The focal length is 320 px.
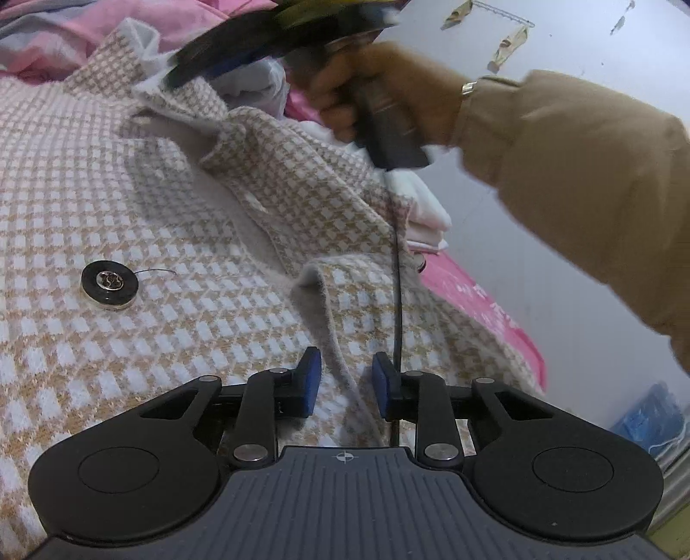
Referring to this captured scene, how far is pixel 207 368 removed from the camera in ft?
0.355

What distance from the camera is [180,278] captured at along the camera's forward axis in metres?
0.141

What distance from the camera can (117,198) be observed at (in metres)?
0.152

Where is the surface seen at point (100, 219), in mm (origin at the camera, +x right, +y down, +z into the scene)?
(-130, -33, 131)

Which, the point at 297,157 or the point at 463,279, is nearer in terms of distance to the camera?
the point at 297,157

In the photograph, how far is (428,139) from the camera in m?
0.209

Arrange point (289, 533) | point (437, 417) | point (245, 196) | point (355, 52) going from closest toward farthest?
1. point (289, 533)
2. point (437, 417)
3. point (355, 52)
4. point (245, 196)

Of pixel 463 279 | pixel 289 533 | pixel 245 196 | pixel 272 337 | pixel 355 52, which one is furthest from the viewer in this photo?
pixel 463 279

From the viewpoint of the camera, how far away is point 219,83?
1.169 feet

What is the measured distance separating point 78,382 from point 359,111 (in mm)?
218

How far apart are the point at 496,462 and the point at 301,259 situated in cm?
19.9

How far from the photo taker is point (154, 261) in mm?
137

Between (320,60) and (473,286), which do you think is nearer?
(320,60)

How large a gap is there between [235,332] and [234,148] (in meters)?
0.214

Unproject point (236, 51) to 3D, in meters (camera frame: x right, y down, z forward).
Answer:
(-0.070, -0.147, 0.158)

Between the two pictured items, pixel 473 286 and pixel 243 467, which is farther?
pixel 473 286

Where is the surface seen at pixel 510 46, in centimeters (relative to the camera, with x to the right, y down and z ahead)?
(84.3, -121.4, 116.1)

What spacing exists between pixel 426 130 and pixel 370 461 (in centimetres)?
20.9

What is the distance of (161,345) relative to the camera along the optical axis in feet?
0.336

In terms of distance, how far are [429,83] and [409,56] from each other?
0.023 metres

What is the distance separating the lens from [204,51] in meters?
0.157

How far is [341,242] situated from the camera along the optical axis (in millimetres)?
252

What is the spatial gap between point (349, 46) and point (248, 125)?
0.144 meters
